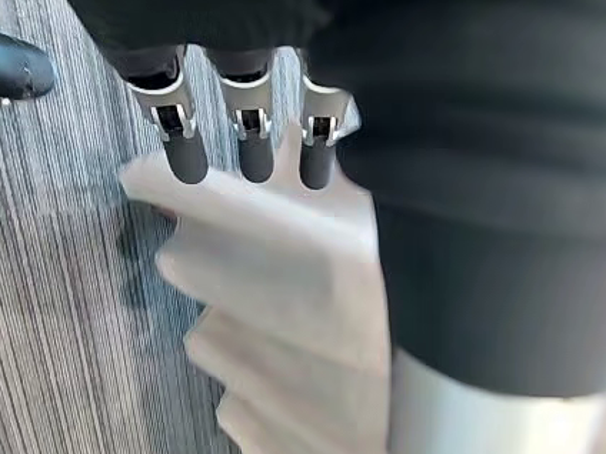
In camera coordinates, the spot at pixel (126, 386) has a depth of 62.0 cm.
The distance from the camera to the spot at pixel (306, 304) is 33.6 cm.
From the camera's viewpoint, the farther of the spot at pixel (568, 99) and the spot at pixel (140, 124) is the spot at pixel (140, 124).
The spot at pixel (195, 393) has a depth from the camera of 67.6 cm.
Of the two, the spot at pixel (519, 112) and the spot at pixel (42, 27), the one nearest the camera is the spot at pixel (519, 112).
